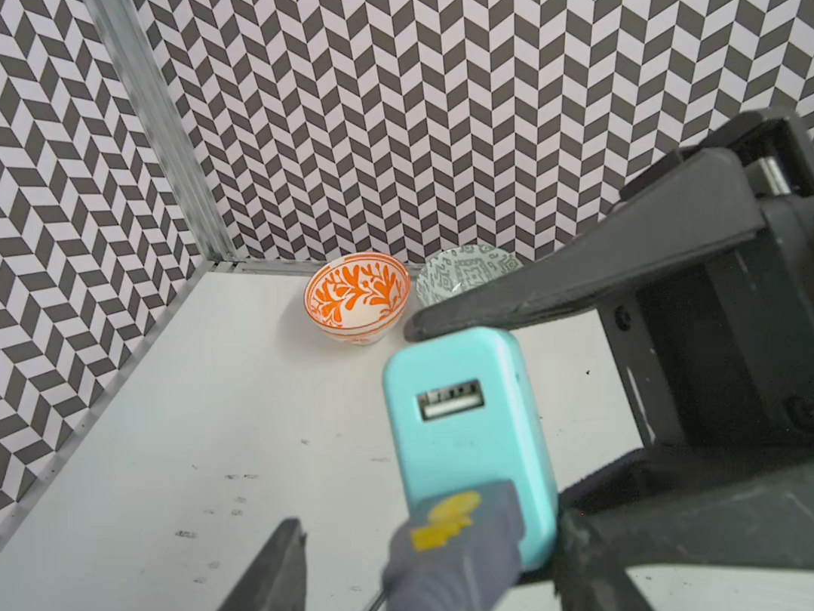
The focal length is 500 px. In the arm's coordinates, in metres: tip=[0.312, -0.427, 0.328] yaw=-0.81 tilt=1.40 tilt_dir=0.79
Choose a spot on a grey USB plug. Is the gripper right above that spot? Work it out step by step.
Grey USB plug: at (453, 556)
Spot straight below the gripper: (408, 530)
Gap right in the picture ≈ 0.010 m
Gap up in the picture ≈ -0.013 m
Picture right, in the arm's axes = (cos(yaw), sin(yaw)) = (cos(-0.81), sin(-0.81)) = (0.689, -0.724)
Picture up, in the arm's axes = (-sin(yaw), cos(yaw)) = (0.724, 0.689)
Move = gap right × picture right + gap up × picture up = 0.010 × (0.689, -0.724) + (-0.013) × (0.724, 0.689) = (-0.003, -0.016) m
Target = tip + move = (0.312, -0.427) + (-0.003, -0.016) = (0.309, -0.443) m
Distance to move = √((-0.003)² + (-0.016)²) = 0.016 m
Lined up (within 0.02 m)? 0.016 < 0.02, so yes
